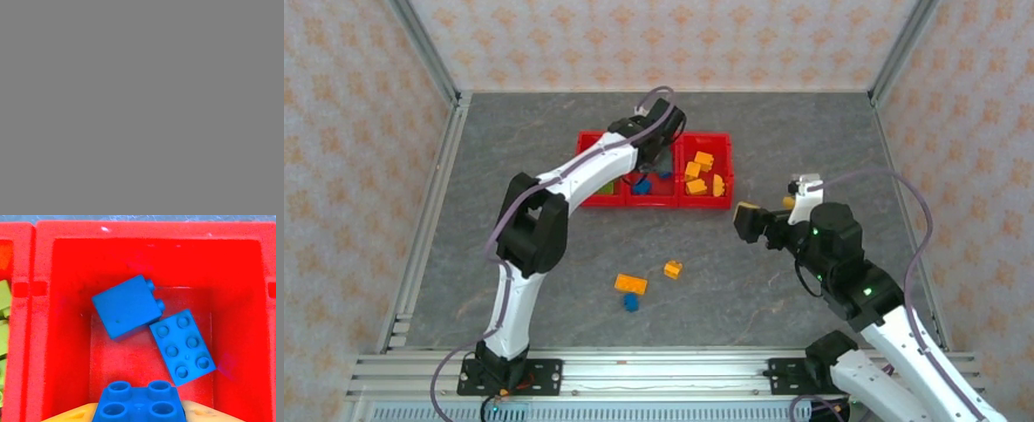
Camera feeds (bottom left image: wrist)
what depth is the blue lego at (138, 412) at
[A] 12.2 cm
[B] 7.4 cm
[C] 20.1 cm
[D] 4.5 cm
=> B
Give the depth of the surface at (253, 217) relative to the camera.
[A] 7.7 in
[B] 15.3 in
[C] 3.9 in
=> A
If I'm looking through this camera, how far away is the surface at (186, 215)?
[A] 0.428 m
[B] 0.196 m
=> B
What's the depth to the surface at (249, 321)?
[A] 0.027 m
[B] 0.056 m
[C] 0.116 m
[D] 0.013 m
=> C
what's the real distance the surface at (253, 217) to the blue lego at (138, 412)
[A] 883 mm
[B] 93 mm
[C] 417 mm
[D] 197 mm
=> D
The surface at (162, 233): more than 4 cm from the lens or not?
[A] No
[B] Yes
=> B
